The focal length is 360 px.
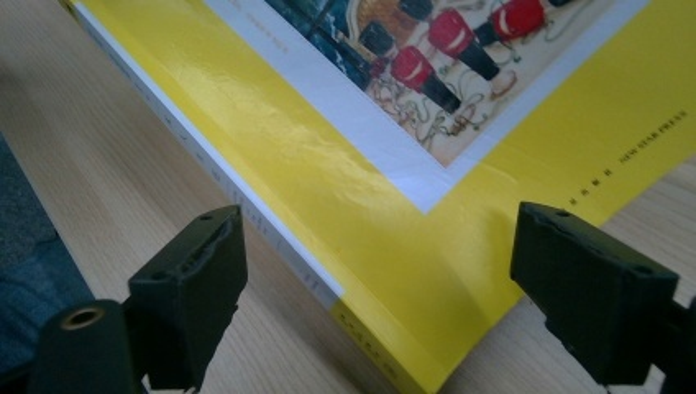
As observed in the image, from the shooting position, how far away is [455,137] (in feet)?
0.417

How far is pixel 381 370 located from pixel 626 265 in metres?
0.064

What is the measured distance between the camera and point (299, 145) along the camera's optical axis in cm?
13.3

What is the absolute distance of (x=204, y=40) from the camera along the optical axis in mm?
147

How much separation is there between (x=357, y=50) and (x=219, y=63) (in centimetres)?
5.6

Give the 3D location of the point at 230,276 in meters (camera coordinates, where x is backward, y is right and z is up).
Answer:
(-0.082, -0.027, -0.018)

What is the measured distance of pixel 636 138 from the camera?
0.111m

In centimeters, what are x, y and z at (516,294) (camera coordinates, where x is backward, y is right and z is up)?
(-9.8, 4.7, -2.7)

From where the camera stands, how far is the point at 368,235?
0.348ft

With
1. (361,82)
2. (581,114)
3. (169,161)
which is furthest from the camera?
(169,161)

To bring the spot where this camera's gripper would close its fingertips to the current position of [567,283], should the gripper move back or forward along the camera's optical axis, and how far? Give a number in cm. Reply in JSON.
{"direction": "back", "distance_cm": 4.0}

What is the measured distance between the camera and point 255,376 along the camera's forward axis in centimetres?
12.7

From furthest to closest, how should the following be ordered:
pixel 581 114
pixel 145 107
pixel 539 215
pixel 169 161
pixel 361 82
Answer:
pixel 145 107 → pixel 169 161 → pixel 361 82 → pixel 581 114 → pixel 539 215

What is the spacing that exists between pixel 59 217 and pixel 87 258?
3.1cm

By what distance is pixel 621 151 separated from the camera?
111 mm

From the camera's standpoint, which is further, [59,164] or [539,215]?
[59,164]

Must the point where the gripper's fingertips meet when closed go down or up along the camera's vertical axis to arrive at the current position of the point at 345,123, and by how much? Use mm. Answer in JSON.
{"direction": "up", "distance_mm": 36}

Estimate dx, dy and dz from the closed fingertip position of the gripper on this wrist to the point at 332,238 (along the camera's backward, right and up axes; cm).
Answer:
(0.6, -1.3, -0.4)

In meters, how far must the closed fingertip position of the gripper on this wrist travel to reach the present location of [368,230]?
0.006

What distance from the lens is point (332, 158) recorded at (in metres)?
0.131

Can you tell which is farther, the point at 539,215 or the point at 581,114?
the point at 581,114

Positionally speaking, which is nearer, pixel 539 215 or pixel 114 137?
pixel 539 215

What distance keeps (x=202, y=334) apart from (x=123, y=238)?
119 millimetres

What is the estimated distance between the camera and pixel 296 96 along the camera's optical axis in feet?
0.457

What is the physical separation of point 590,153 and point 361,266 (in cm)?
8.2

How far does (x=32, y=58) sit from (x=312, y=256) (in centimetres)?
27.1

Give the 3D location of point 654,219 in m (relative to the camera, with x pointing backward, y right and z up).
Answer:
(-0.151, 0.131, -0.009)
